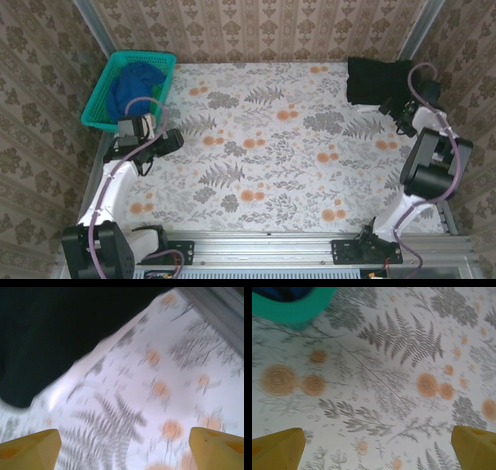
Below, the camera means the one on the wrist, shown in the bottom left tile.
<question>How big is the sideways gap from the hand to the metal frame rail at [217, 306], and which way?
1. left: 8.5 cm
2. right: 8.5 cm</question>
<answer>2. right: 8.5 cm</answer>
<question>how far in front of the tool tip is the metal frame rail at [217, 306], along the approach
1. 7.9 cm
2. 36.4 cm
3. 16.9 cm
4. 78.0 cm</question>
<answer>1. 7.9 cm</answer>
